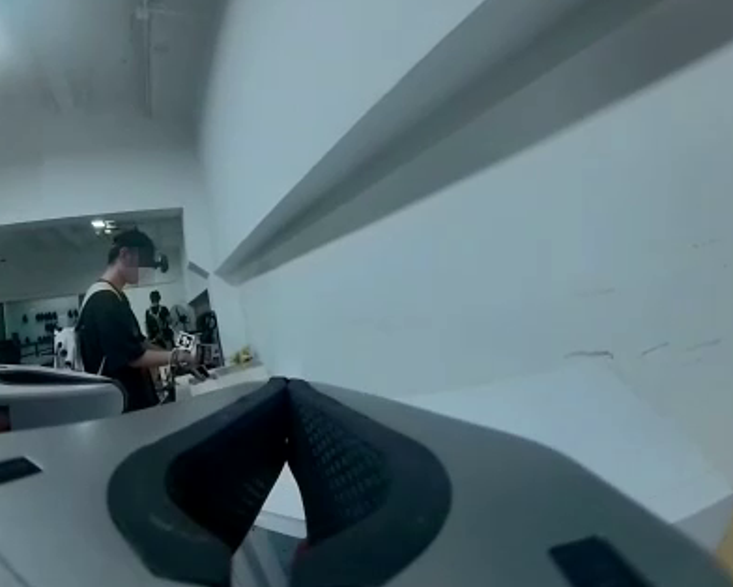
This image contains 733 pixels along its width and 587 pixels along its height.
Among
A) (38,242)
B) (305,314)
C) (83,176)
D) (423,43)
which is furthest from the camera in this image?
(38,242)

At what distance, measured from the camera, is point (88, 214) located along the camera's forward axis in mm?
1425

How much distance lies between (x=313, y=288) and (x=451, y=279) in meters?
0.61

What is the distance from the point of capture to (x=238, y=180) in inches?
44.29

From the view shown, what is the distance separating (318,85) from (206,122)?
1526 millimetres

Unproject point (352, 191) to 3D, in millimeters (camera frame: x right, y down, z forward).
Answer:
(-33, -297, 802)

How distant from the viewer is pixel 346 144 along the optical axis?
0.58 metres

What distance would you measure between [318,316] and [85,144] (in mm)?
2469

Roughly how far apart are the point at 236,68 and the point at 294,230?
0.81m

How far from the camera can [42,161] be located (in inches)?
44.97

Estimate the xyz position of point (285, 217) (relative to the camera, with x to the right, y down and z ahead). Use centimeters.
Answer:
(-30.8, -29.1, 103.4)

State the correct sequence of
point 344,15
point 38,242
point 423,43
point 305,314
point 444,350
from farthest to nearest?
point 38,242 > point 305,314 > point 444,350 > point 344,15 > point 423,43

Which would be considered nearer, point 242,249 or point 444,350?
point 444,350

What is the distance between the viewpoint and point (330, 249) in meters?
0.96

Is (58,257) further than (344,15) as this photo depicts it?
Yes

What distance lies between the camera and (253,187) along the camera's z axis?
3.244 feet

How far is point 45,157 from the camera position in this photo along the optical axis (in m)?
1.16

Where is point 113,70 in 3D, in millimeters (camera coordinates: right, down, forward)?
(-1889, -1712, 1169)

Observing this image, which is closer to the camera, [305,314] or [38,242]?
[305,314]

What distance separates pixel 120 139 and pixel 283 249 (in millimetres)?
1995

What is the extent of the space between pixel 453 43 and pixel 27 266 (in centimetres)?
585.7

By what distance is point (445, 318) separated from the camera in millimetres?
657

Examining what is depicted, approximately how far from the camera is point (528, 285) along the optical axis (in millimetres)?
502
